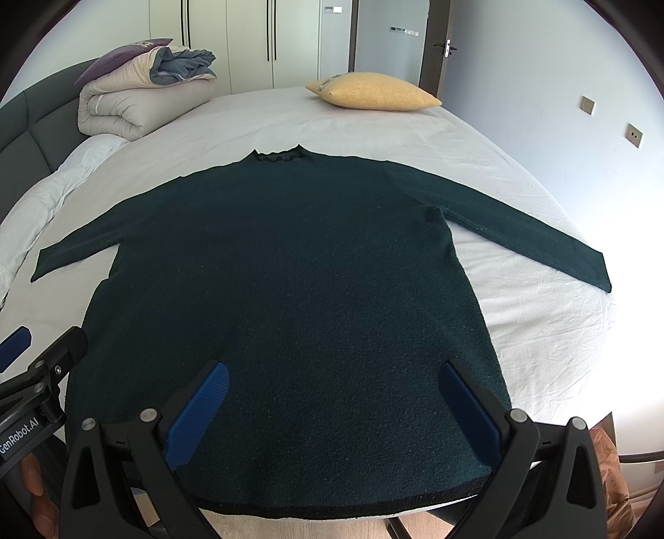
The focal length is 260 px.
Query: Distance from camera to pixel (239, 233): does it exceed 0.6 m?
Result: nope
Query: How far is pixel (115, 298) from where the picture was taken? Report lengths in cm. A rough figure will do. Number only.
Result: 22
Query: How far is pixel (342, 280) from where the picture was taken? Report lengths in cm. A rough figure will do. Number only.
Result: 24
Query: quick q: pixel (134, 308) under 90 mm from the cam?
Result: nope
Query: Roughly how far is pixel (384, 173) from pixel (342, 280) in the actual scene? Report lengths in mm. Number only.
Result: 228
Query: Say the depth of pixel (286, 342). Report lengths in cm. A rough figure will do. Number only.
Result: 20
